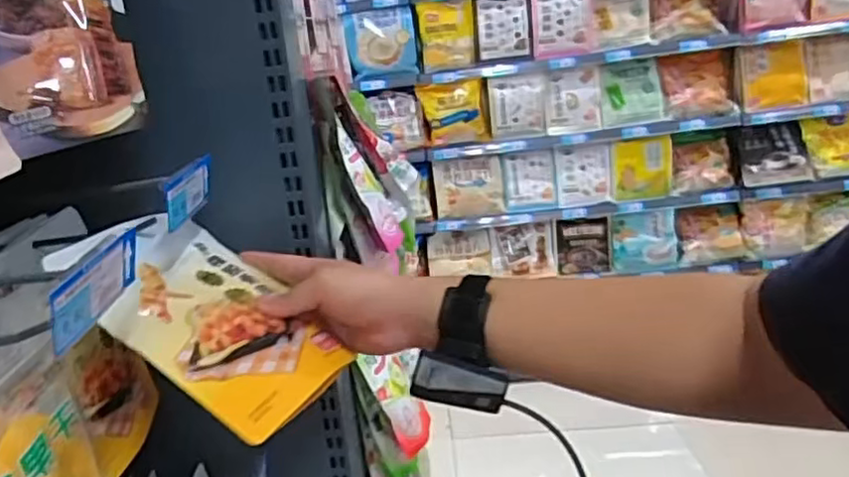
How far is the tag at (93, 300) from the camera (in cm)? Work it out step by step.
Endpoints: (136, 233), (51, 335)
True size ≈ 7.8 cm
Size in pixels = sqrt((136 - 51)^2 + (335 - 233)^2) = 133 px
Focal length ≈ 660 px
Distance from the camera = focal length * true size / size in pixels = 660 * 7.8 / 133 = 38.7 cm
